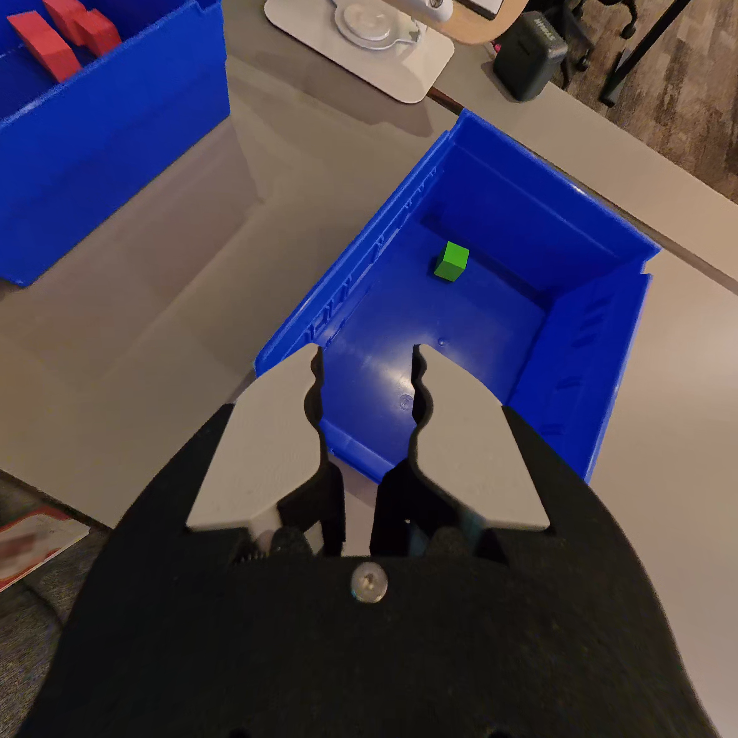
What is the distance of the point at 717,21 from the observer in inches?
89.95

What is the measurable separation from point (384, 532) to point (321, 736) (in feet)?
0.774

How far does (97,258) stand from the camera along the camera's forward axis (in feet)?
0.889

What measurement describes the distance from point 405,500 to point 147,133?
37.2 centimetres

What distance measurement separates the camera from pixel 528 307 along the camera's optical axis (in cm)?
35.3

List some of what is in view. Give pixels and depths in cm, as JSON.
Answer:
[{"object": "grey table", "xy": [160, 319], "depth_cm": 26.9}]

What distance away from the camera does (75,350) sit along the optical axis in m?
0.249

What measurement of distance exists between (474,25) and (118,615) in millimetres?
470

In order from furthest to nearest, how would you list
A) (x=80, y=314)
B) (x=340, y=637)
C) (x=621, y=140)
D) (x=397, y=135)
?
(x=621, y=140)
(x=397, y=135)
(x=80, y=314)
(x=340, y=637)

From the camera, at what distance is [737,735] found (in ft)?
0.904

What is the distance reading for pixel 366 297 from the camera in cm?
31.4

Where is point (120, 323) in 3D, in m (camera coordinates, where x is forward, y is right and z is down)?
(0.261, -0.210, -0.039)

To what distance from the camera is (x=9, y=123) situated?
18.1 cm

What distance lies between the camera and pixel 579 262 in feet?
1.033

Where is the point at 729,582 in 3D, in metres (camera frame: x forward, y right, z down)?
(0.315, 0.366, 0.217)

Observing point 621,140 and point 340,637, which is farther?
point 621,140

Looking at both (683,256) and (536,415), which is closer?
(536,415)

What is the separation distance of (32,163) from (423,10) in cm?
35.0
